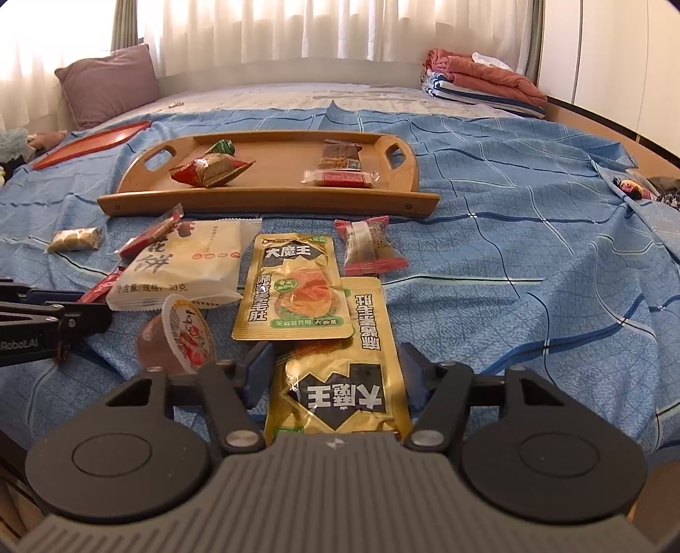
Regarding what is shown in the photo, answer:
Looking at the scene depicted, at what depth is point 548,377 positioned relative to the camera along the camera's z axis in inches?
5.42

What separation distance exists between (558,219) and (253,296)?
35.5cm

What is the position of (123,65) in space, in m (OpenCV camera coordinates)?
(-1.085, -1.045, 1.074)

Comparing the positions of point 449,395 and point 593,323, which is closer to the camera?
point 449,395

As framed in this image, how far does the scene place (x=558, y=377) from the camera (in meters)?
0.138

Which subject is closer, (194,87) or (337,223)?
(337,223)

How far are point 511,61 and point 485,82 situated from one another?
550 mm

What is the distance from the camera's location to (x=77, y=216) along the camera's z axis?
29.2 cm

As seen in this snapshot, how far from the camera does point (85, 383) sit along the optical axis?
0.448ft

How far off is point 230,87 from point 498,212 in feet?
5.210

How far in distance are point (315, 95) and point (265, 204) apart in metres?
0.933

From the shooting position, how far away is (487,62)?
1166mm

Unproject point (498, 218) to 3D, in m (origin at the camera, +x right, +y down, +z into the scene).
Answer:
(0.170, -0.056, 0.302)

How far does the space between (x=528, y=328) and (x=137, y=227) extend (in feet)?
1.117

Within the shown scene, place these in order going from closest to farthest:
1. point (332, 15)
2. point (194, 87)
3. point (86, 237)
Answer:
point (86, 237)
point (332, 15)
point (194, 87)

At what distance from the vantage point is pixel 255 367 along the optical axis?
10.3 centimetres

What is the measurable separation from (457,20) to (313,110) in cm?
124.2

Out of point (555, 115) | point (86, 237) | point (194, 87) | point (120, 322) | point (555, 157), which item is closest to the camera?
point (120, 322)

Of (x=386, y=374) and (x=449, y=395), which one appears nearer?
(x=449, y=395)

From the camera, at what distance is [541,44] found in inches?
40.60

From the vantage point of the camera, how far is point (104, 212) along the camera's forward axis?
0.290 m

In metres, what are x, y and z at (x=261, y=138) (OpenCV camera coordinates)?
(-0.124, -0.216, 0.475)

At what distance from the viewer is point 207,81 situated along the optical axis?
4.754 ft
